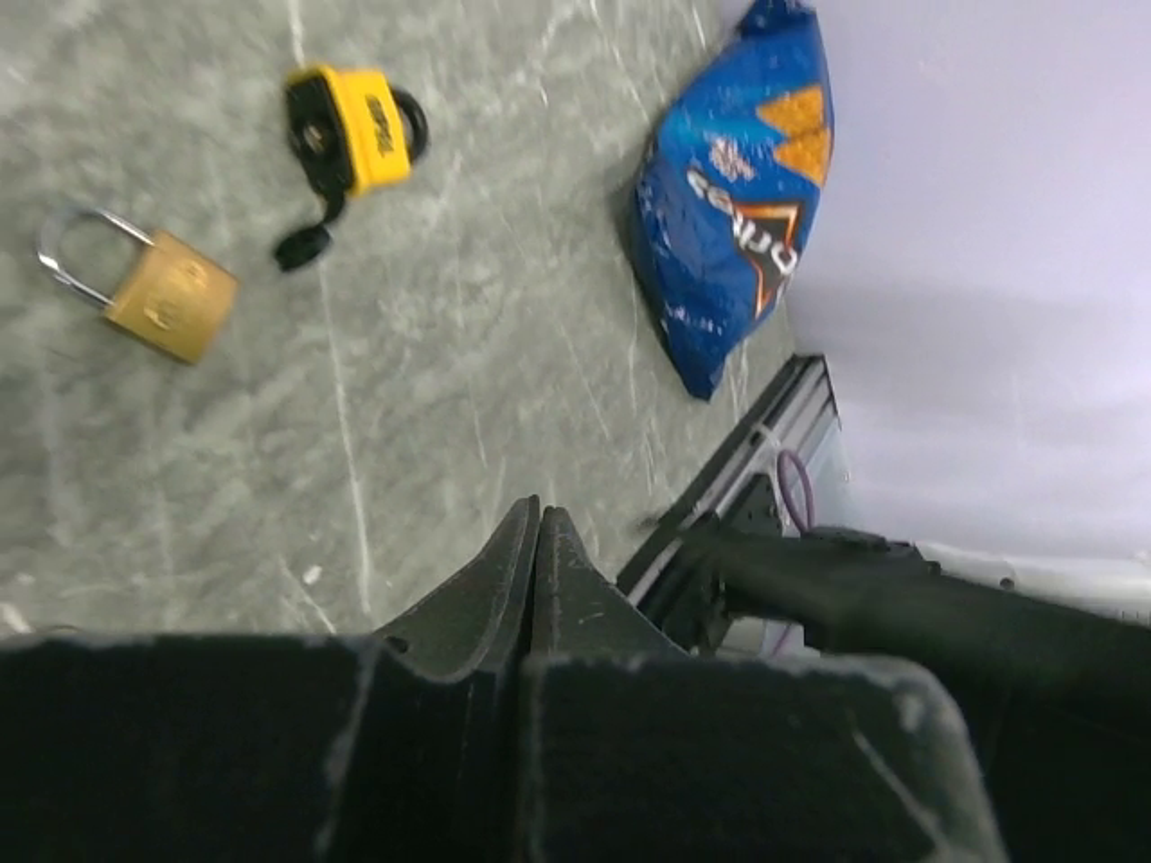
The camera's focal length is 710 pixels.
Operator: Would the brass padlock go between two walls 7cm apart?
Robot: yes
